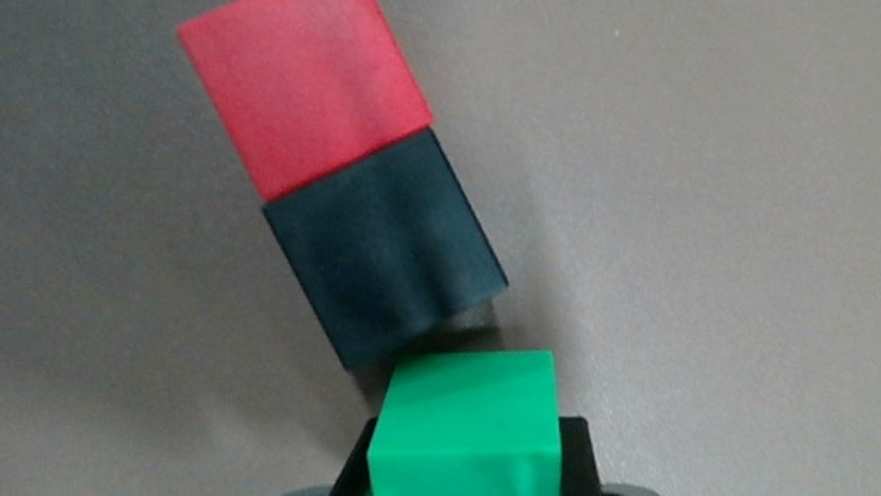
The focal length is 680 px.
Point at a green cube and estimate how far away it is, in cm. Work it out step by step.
Pixel: (470, 475)
Edges: (370, 477), (561, 472)
Span in pixels = sqrt((561 - 370)^2 + (477 - 472)^2) = 191 px
Physical span: about 3.5 cm
Distance from the camera = focal length * physical span / span in pixels = 680 * 3.5 / 191 = 12.5 cm
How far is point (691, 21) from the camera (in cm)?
17.7
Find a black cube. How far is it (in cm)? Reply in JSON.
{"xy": [385, 264], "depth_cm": 12.4}
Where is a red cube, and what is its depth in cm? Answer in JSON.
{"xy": [303, 71], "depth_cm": 12.1}
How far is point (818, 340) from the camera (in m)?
0.187
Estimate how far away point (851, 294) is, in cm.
18.9
